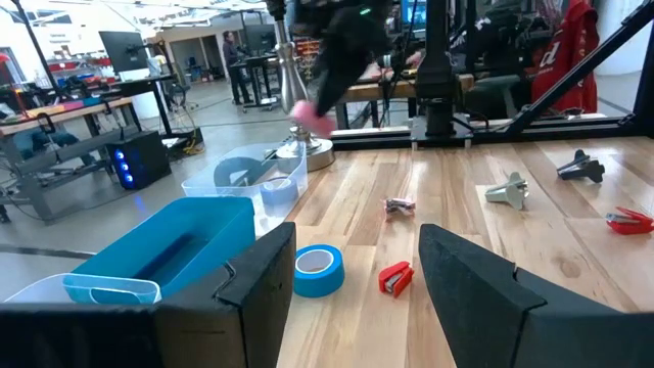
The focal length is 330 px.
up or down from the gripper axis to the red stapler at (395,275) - Down.
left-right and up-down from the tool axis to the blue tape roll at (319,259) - Left 2.3 cm and down 15.1 cm.
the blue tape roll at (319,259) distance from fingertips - 27.8 cm.
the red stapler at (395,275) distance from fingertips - 25.8 cm.
